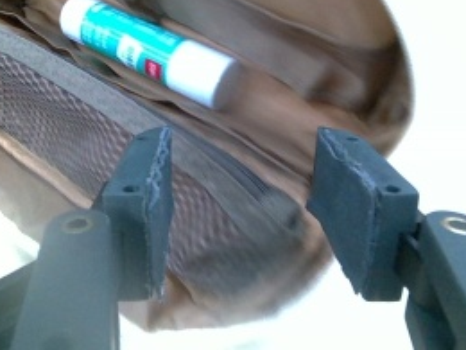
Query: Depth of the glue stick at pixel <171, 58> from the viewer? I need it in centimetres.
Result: 18.4 centimetres
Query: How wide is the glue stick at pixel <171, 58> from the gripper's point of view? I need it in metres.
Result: 0.024 metres
